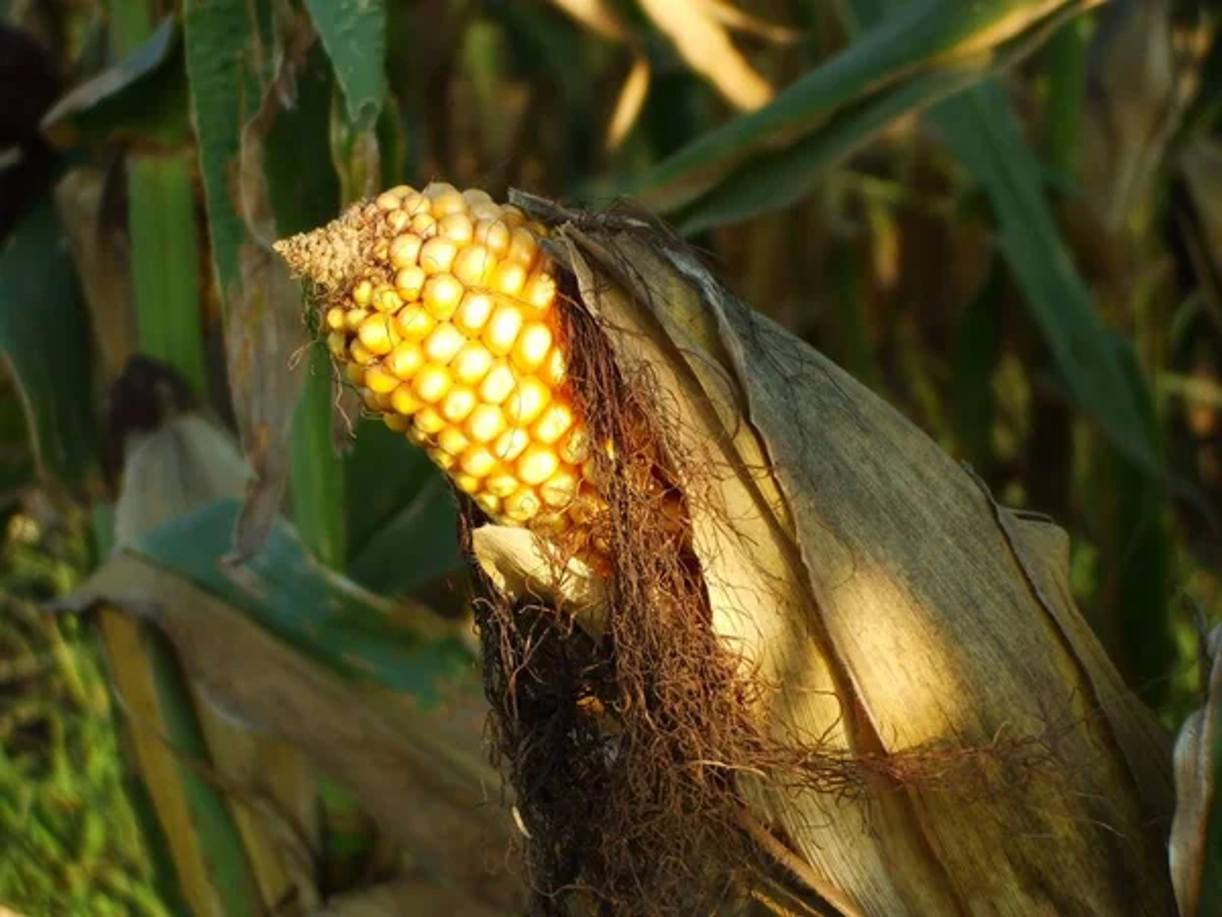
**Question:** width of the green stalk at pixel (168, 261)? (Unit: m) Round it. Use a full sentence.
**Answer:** The green stalk at pixel (168, 261) is approximately 0.02 m in width.

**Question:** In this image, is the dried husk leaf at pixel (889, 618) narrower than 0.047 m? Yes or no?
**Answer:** No.

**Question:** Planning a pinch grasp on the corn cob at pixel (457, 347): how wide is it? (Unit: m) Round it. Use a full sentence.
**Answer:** The physical width of the corn cob at pixel (457, 347) comes out to 0.04 m.

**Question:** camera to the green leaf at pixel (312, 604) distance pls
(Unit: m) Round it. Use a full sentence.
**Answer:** The distance between the lens and the green leaf at pixel (312, 604) is 0.69 m.

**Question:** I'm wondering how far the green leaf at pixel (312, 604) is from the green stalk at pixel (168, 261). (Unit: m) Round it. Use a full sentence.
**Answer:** As the crow flies, the green stalk at pixel (168, 261) to the green leaf at pixel (312, 604) is 0.12 m.

